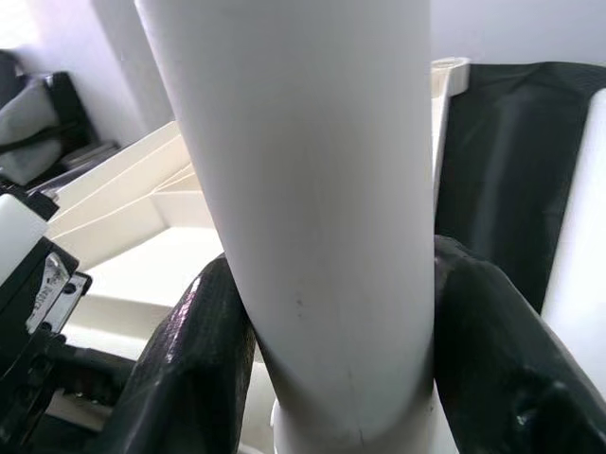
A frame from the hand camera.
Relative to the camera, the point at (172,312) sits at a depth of 67 millimetres.
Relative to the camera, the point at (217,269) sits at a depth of 73 millimetres.
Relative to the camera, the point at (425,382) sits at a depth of 71 millimetres.
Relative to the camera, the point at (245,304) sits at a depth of 65 millimetres.
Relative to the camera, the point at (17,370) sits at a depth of 117 millimetres.
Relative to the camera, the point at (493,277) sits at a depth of 67 millimetres.
